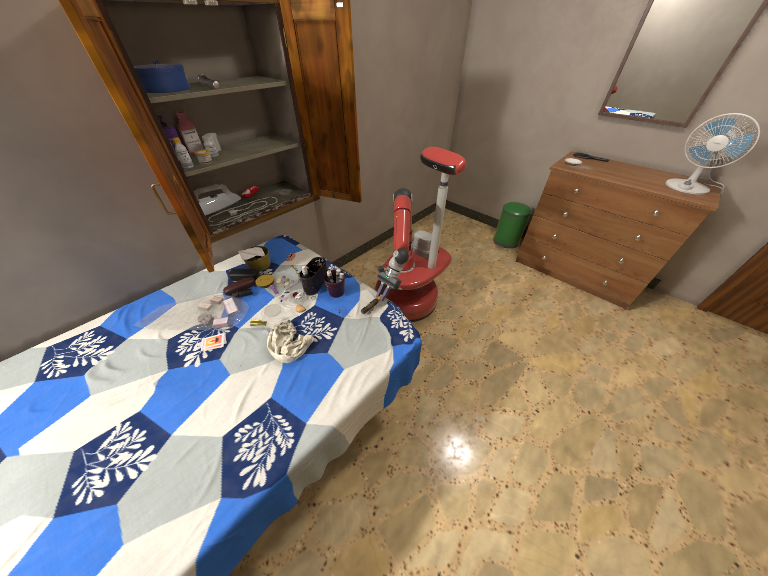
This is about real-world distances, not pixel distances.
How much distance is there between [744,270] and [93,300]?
3.83 meters

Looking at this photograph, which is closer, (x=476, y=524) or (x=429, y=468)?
(x=476, y=524)

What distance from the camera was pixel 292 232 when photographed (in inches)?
78.17

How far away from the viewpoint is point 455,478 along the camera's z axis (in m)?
1.36

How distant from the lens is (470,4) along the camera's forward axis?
2200mm

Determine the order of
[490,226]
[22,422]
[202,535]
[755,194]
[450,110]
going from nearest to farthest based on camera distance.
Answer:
[202,535], [22,422], [755,194], [450,110], [490,226]

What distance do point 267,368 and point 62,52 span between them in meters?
1.29

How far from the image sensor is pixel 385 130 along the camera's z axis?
217.1 cm

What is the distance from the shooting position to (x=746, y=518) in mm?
1246

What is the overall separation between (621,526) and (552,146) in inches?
97.34

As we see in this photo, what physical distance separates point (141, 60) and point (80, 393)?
1.47 metres

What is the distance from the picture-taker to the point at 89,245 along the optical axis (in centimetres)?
123.6

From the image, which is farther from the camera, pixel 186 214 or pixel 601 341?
pixel 601 341

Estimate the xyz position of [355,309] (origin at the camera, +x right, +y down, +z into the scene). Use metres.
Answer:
(-0.138, 0.104, 1.372)

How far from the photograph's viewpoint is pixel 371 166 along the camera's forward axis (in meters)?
2.24

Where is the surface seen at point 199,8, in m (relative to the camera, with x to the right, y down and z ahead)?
(-0.892, -1.351, 1.365)

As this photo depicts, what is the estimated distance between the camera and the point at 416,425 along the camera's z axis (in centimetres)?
153.5

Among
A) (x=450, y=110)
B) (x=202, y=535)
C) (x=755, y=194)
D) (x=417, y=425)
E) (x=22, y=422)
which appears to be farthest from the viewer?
(x=450, y=110)

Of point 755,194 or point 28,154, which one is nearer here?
point 28,154

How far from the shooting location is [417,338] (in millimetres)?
1248

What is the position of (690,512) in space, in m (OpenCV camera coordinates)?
(1.370, 1.003, 1.261)

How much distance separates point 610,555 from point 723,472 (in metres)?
0.78

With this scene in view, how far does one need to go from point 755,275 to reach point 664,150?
1.02 metres
